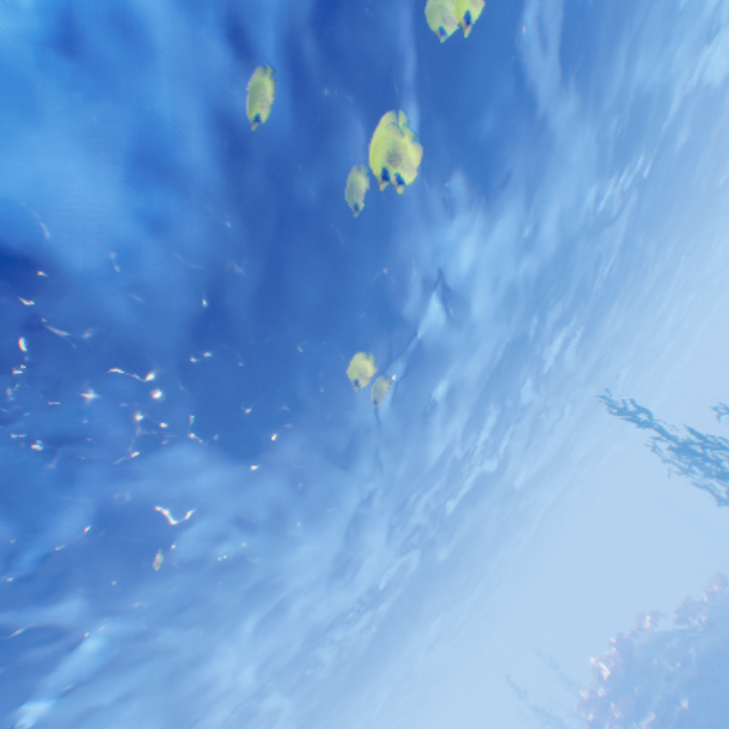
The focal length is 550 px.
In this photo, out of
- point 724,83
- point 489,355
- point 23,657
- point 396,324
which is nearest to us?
point 23,657

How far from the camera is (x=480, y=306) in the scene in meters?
15.8

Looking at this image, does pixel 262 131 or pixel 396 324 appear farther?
pixel 396 324

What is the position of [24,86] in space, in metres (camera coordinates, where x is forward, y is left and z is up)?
(6.06, 3.37, 2.76)

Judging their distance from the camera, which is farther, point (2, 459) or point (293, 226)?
point (293, 226)

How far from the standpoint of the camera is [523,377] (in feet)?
71.4

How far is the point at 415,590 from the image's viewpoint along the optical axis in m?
26.3

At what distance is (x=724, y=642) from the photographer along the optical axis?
19.0 m

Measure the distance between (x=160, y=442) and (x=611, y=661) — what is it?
855 inches

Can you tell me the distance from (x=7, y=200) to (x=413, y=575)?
22.5m

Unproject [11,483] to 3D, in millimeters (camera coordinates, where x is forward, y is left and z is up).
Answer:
(8117, 4919, -1713)

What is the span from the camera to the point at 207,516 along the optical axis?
1164 cm

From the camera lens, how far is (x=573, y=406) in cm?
3083

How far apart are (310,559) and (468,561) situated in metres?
18.3

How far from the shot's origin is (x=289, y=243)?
9534 millimetres

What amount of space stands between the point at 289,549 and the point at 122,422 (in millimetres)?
7496

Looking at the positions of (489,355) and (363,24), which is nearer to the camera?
(363,24)

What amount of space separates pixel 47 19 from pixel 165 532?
8.38 meters

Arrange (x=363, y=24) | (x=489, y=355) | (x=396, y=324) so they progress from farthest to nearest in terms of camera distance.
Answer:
(x=489, y=355) → (x=396, y=324) → (x=363, y=24)

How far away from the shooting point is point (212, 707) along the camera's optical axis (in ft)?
54.0

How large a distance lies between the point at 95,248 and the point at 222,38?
3.01 metres

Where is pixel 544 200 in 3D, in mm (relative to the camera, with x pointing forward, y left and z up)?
(15314, -5076, 4549)

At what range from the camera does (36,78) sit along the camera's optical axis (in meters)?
6.09
